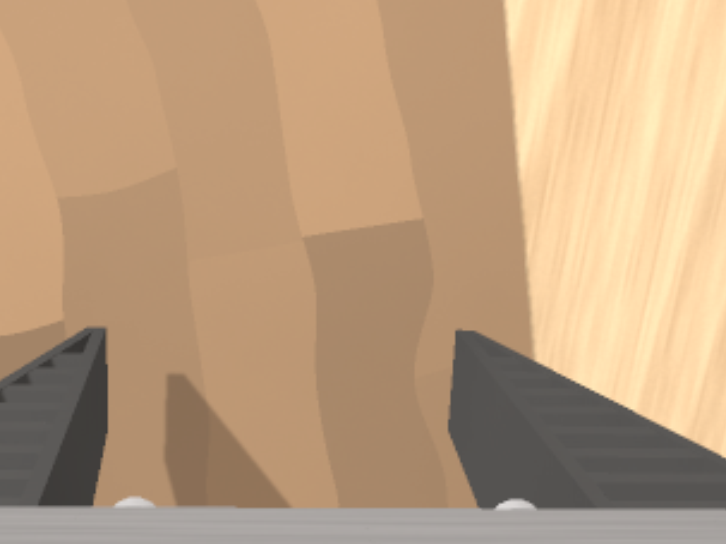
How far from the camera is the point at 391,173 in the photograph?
0.158 m

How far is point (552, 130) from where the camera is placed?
0.162 meters

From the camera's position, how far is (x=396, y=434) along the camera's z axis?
17.2 centimetres

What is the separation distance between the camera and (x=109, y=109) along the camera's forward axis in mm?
147
